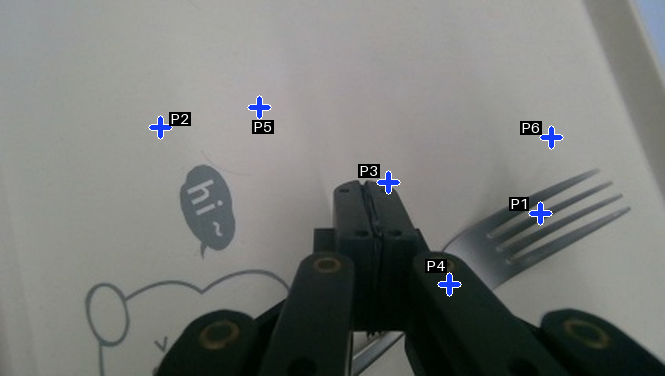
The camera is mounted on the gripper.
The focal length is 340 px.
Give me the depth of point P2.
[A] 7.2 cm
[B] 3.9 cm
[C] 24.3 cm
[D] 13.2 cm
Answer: D
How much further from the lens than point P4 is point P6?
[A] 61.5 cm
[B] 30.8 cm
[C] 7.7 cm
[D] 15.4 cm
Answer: C
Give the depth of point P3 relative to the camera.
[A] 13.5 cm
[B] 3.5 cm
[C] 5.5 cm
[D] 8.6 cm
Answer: A
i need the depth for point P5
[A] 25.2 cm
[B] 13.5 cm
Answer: B
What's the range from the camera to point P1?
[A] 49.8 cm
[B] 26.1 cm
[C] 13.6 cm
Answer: C
